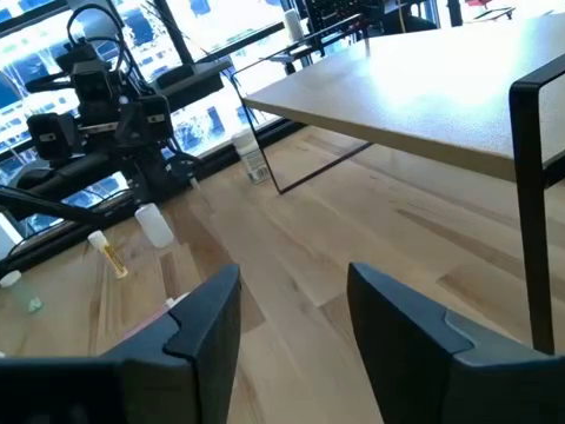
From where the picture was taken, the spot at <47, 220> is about 73.9cm away.
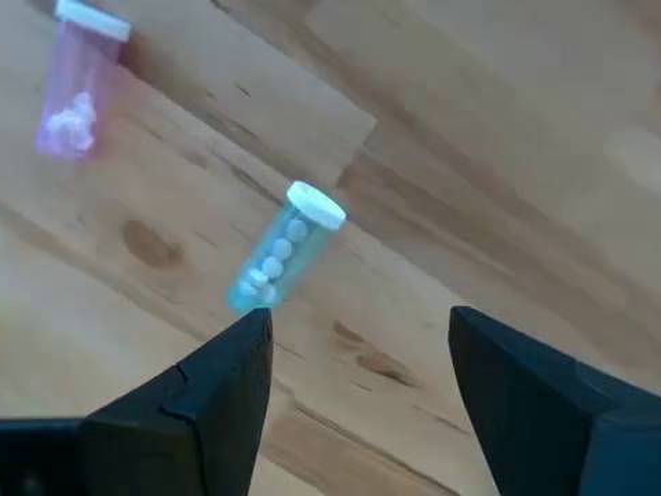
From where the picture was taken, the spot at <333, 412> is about 23.2cm away.
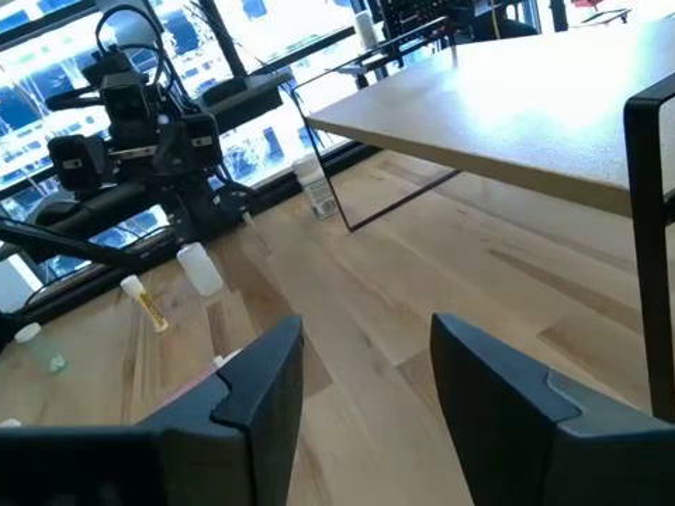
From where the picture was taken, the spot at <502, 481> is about 7.3cm away.
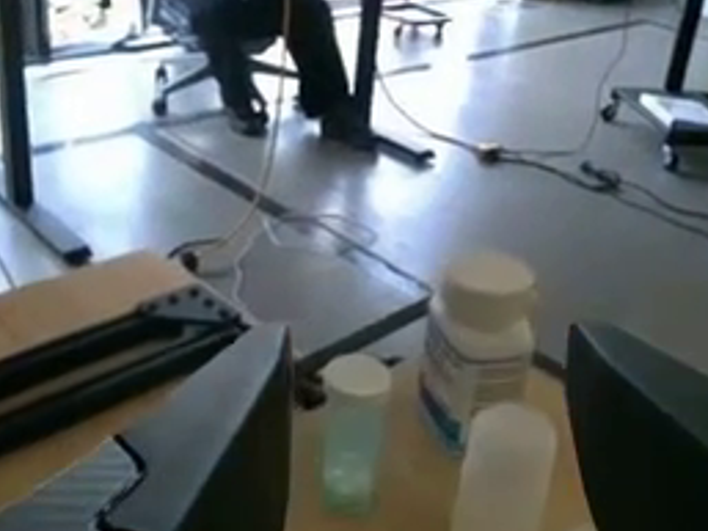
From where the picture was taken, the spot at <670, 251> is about 282.4cm away.
